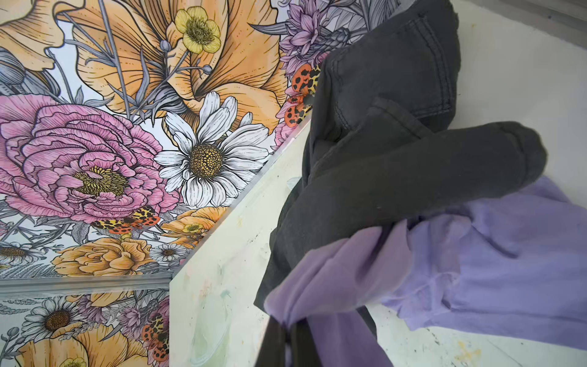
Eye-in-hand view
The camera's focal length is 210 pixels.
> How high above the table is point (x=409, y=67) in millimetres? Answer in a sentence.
Point (x=409, y=67) is 95 millimeters above the table.
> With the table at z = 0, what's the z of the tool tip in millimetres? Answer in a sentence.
The tool tip's height over the table is 243 millimeters.
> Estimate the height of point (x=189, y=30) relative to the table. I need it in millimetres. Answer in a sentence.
Relative to the table, the height of point (x=189, y=30) is 257 millimeters.
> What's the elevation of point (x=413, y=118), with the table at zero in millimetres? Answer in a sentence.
Point (x=413, y=118) is 84 millimeters above the table.
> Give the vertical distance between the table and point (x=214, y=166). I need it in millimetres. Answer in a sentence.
Point (x=214, y=166) is 102 millimeters above the table.
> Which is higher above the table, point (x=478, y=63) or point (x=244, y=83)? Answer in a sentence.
Of point (x=478, y=63) and point (x=244, y=83), point (x=244, y=83) is higher.
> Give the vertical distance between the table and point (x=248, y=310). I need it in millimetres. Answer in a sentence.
Point (x=248, y=310) is 0 millimeters above the table.
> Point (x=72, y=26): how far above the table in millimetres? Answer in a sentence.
Point (x=72, y=26) is 373 millimeters above the table.
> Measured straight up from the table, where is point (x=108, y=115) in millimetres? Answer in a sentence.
Point (x=108, y=115) is 316 millimeters above the table.
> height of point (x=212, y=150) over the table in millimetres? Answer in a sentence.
Point (x=212, y=150) is 129 millimeters above the table.
